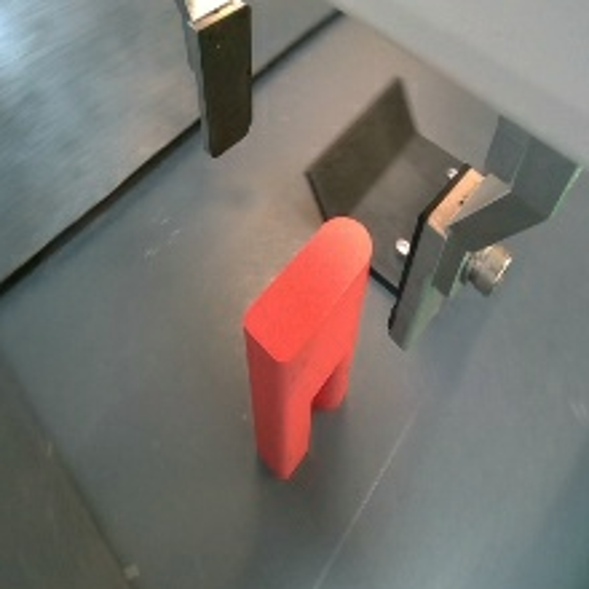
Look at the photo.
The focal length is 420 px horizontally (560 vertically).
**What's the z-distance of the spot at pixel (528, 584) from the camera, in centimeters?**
about 21.4cm

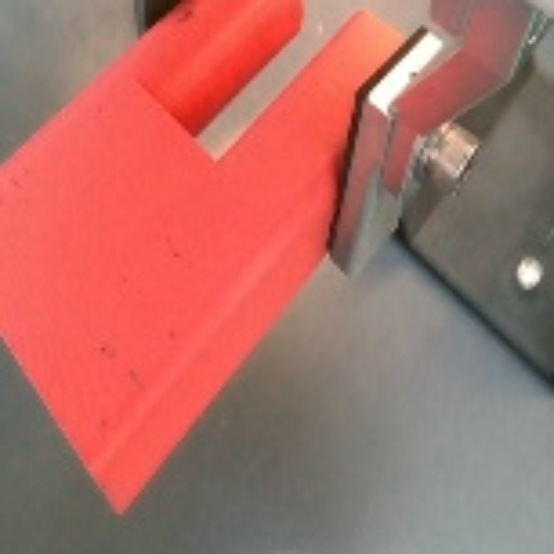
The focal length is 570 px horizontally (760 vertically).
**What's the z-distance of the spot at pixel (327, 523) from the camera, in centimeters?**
about 22.1cm

